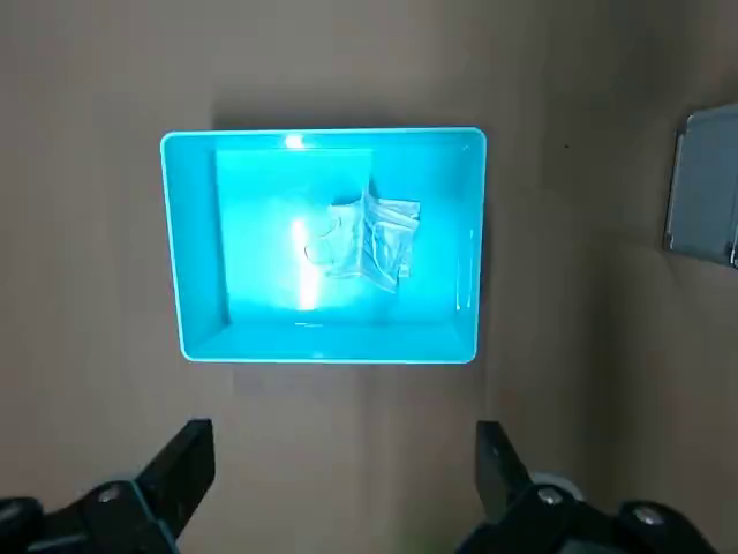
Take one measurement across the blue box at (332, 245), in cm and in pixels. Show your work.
True size ≈ 32.2 cm
Endpoints: (170, 245), (481, 245)
Size in the image = 481 - 170 = 311 px
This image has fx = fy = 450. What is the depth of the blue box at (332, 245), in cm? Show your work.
Depth = focal length * true size / size in the image = 450 * 32.2 / 311 = 46.6 cm
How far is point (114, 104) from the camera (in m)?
0.53
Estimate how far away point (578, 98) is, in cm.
50.9
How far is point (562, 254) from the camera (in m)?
0.55
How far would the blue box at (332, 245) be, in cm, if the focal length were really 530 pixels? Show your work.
Depth = focal length * true size / size in the image = 530 * 32.2 / 311 = 54.9 cm
